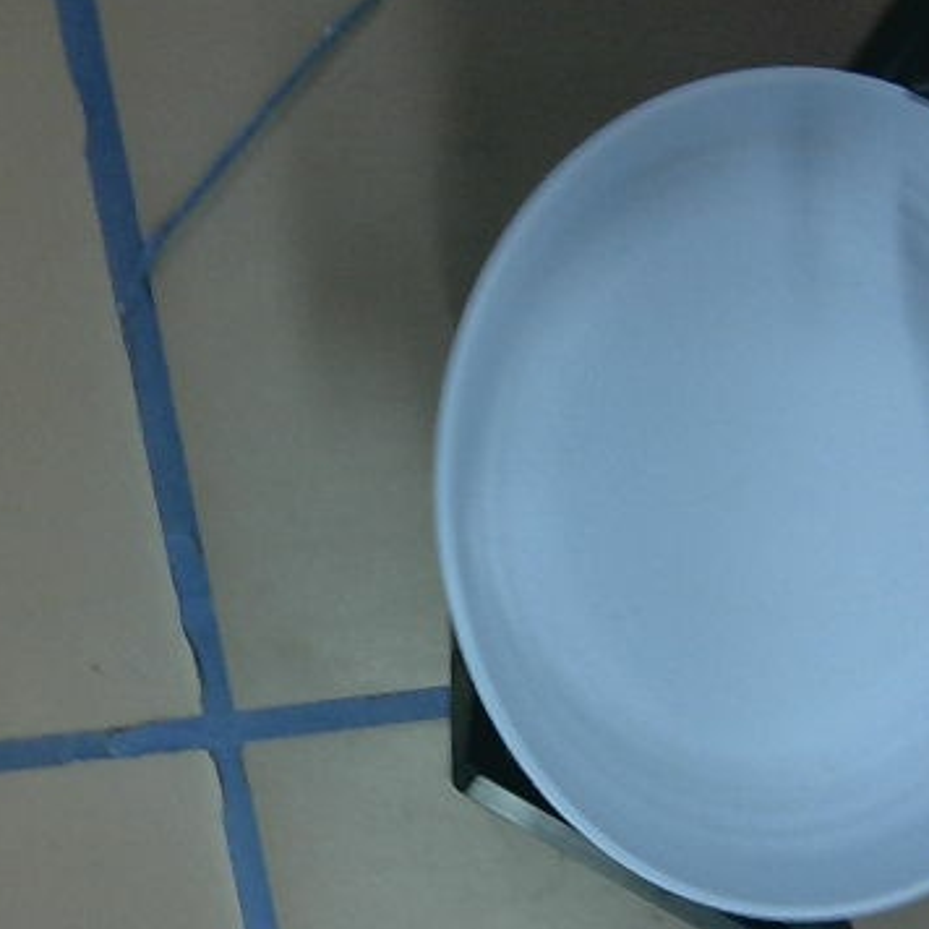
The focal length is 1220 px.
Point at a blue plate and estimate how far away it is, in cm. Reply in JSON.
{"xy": [797, 476], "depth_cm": 32.6}
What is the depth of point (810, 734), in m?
0.34
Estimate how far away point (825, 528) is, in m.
0.33
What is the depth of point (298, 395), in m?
0.34
